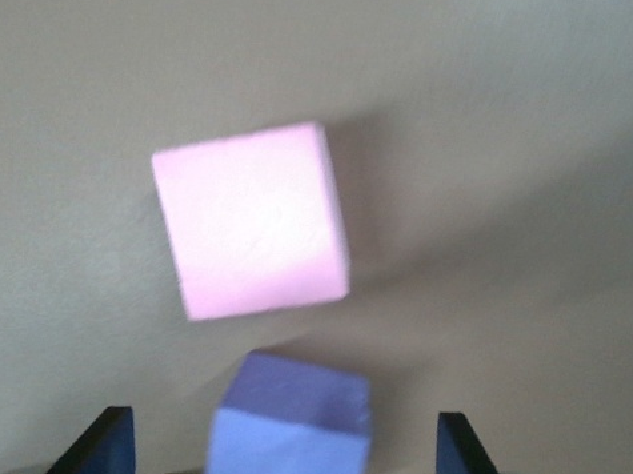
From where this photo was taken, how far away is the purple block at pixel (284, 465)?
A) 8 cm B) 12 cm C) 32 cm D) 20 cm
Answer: D
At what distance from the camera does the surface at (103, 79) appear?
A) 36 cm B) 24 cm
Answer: B
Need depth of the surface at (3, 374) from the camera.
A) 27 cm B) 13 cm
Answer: A
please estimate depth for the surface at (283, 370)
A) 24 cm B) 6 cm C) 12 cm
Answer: A
